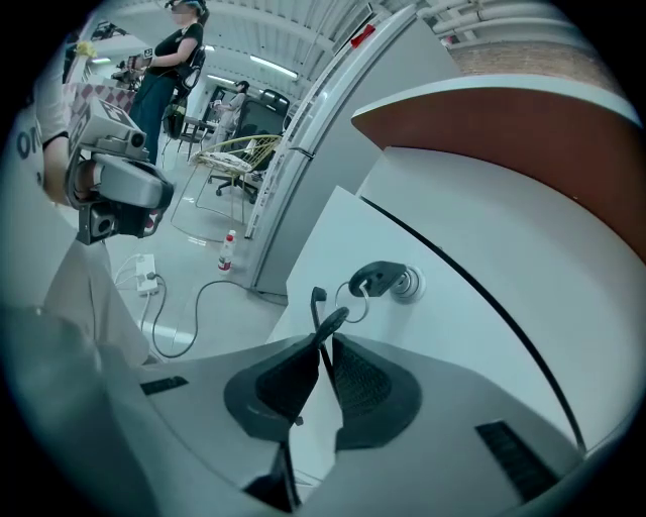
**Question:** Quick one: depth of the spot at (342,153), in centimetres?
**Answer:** 45.8cm

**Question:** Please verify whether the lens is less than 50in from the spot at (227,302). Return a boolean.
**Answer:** true

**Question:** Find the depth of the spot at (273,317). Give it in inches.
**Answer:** 27.3in

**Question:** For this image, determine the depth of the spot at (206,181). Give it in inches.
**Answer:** 53.4in

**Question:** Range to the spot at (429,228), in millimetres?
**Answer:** 105mm

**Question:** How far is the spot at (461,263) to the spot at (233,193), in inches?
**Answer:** 82.1in

